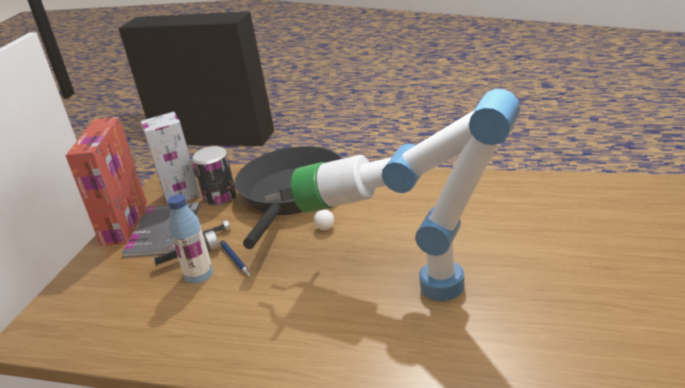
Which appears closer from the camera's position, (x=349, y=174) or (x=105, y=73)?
(x=349, y=174)

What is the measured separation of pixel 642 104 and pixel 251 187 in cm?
257.3

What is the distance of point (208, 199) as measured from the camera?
4.857ft

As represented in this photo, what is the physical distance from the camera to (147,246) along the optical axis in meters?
1.372

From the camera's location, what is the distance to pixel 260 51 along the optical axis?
487.5 cm

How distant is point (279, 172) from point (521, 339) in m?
0.725

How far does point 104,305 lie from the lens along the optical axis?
1.240 metres

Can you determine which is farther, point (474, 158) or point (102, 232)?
point (102, 232)

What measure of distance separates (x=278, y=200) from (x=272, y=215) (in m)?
0.133

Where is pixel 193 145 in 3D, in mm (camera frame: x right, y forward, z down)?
(-799, 3700, -262)

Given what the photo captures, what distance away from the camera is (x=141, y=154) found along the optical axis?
3690 mm

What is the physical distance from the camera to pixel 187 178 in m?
1.499

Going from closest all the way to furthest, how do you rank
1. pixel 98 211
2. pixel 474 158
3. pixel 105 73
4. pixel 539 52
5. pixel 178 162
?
pixel 474 158 < pixel 98 211 < pixel 178 162 < pixel 539 52 < pixel 105 73

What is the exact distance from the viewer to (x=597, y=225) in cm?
124.9

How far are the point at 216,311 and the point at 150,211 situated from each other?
0.397 metres

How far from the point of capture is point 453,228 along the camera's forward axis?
107.4 centimetres

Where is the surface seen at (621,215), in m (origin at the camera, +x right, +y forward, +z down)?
(0.512, 1.266, 0.039)

